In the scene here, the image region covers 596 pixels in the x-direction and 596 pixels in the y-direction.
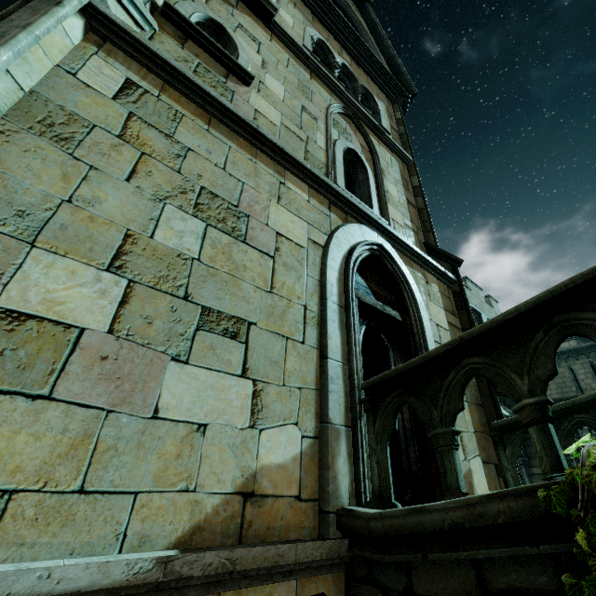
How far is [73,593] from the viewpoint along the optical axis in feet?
4.73

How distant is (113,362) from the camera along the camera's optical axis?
6.67 ft

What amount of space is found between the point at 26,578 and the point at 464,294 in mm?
7334

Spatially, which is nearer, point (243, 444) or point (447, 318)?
point (243, 444)

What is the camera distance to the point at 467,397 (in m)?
5.21

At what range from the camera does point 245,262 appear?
3.15 metres

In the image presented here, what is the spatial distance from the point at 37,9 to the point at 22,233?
7.75 feet

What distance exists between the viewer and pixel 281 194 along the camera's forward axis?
13.3 feet

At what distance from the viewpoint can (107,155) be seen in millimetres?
2621

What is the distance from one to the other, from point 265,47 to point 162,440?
24.1ft

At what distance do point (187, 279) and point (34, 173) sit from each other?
4.25 ft

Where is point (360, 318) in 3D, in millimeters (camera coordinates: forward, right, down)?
(4266, 900, 300)

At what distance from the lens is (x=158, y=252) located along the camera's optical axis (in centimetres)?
257

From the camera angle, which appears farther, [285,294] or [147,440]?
[285,294]

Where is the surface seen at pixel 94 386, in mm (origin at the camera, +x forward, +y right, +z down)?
(1917, -1309, 572)

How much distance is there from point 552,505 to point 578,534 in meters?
0.12

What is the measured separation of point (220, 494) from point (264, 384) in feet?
2.94

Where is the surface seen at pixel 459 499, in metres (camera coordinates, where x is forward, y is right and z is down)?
(1.93, 1.05, 1.31)

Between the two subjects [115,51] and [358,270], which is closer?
[115,51]

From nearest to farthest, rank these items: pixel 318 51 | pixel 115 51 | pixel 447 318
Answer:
pixel 115 51
pixel 447 318
pixel 318 51

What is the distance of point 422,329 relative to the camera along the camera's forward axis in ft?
16.1

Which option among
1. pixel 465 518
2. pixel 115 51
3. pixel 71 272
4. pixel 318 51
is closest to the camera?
pixel 465 518

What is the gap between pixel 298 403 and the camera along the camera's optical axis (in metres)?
2.88
